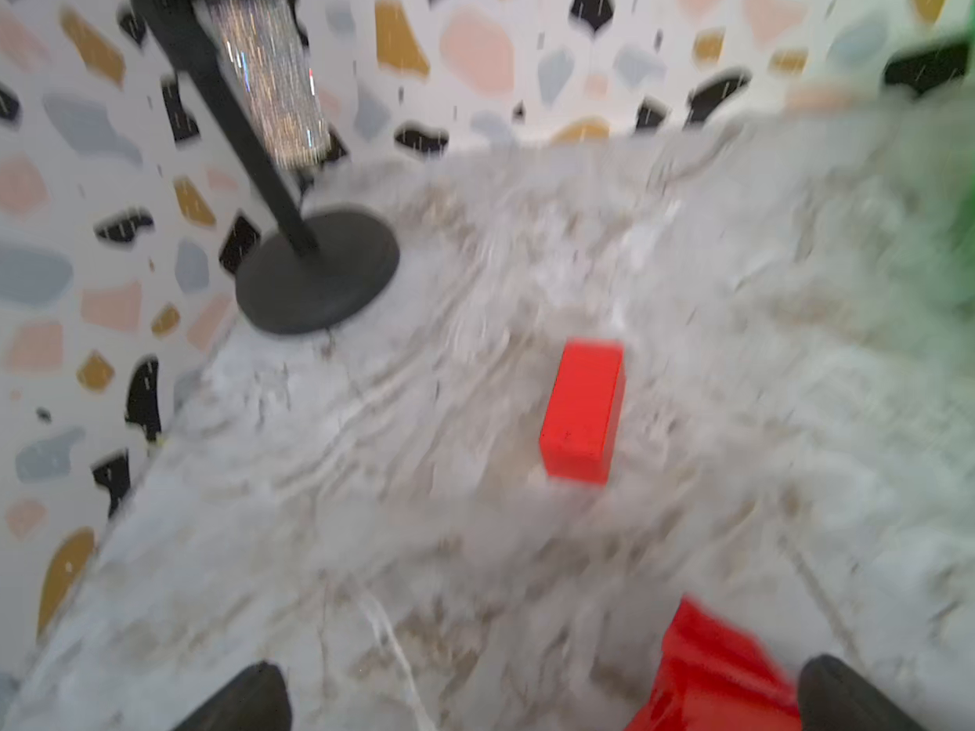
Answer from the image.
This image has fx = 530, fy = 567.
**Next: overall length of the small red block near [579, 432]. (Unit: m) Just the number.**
0.058

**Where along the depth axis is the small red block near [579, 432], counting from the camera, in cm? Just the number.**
21.7

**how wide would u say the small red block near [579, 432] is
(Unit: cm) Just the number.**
2.9

